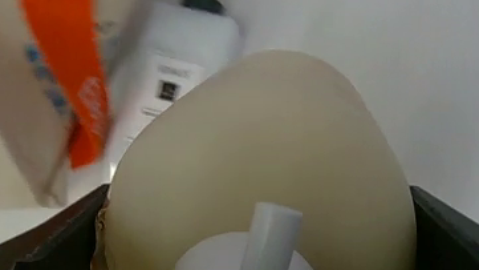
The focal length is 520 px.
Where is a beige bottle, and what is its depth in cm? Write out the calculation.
Position in the image: (276, 129)
Opposite edges: (118, 169), (414, 231)
Span in pixels = √((414 - 118)² + (231 - 169)²) = 302 px
Actual span ≈ 6.9 cm
Distance = focal length × actual span / span in pixels = 520 × 6.9 / 302 = 11.9 cm
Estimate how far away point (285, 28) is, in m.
0.457
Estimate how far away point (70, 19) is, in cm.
29.7
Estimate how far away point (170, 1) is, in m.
0.469
